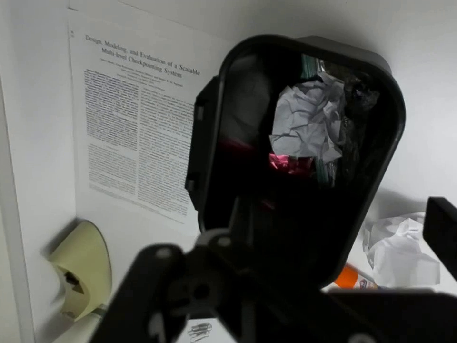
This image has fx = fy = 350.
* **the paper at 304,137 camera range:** 38.5 cm
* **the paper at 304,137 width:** 7.0 cm
